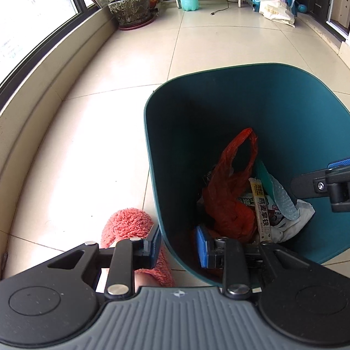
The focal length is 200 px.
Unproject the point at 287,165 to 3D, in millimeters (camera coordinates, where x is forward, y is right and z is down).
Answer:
(328, 196, -19)

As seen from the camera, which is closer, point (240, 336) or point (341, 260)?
point (240, 336)

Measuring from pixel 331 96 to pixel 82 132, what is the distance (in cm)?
66.9

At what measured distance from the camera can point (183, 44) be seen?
80.9cm

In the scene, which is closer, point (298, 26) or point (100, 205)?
point (100, 205)

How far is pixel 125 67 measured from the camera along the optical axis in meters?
0.78

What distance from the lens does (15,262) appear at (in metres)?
0.45

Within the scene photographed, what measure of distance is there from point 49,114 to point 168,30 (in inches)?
29.41

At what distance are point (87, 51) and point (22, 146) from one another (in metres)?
0.61

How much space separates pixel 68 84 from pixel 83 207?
607 millimetres

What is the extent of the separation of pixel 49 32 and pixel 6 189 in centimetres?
73.9

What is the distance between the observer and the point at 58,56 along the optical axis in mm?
676

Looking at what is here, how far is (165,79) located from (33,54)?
564 mm

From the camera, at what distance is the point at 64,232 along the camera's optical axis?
0.48m

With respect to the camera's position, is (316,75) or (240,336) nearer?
(240,336)

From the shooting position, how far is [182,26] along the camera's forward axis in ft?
3.08

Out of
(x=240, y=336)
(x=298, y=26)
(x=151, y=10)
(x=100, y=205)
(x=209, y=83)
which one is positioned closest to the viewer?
(x=240, y=336)

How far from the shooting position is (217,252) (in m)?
0.10

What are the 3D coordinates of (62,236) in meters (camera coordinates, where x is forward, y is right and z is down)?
(0.473, -0.297, 0.158)

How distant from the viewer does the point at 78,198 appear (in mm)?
515

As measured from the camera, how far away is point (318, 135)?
0.771 ft

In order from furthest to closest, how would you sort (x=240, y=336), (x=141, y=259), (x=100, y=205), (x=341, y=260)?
1. (x=100, y=205)
2. (x=341, y=260)
3. (x=141, y=259)
4. (x=240, y=336)

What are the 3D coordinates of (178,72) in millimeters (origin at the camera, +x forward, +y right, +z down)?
(696, 11, -373)
